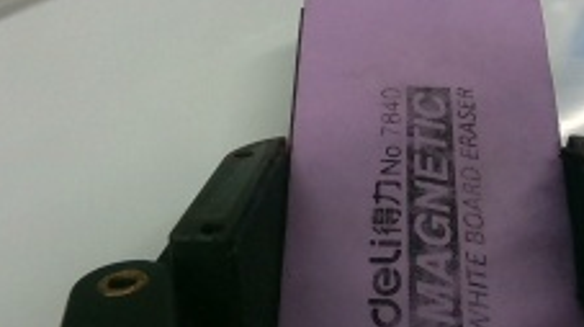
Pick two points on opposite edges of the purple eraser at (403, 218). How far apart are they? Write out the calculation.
True size: about 4.4 cm
Endpoints: (289, 218), (567, 218)
Size in the image = 567 - 289 = 278 px
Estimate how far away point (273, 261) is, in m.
0.082
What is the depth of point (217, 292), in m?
0.069
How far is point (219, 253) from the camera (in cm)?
6.7
